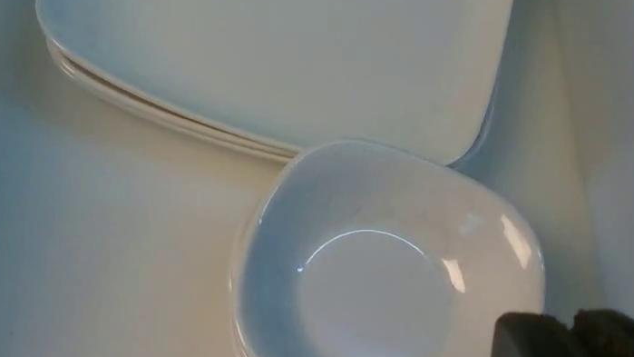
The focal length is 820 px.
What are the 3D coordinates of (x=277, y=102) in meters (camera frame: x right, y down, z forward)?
(-0.021, -0.040, 0.425)

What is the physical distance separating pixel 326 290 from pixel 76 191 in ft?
0.435

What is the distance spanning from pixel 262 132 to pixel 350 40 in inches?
3.12

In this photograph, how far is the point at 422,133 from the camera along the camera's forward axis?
43.3 cm

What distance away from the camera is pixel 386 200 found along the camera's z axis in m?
0.381

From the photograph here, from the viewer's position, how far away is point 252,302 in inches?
13.60

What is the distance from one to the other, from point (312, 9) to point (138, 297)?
187mm

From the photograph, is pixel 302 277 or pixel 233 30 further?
pixel 233 30

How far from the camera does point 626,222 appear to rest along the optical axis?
42.3 cm

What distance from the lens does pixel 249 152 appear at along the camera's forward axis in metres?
0.413

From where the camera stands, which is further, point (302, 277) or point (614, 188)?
point (614, 188)

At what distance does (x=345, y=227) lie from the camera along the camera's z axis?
381mm

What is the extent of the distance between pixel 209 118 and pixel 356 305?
0.117 metres

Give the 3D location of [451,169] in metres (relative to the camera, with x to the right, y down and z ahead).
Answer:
(0.066, -0.005, 0.416)

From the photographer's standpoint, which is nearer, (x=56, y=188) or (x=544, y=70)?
(x=56, y=188)

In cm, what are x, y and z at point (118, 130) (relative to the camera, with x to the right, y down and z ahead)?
(-10.2, -2.5, 41.5)

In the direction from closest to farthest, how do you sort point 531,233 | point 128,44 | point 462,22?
point 531,233 → point 128,44 → point 462,22

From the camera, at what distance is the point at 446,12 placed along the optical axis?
47.1 cm

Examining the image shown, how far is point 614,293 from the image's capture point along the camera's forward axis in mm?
427

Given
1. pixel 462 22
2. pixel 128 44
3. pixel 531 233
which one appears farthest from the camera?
pixel 462 22

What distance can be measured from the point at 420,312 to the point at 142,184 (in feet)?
0.487

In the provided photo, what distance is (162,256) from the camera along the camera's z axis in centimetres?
39.2
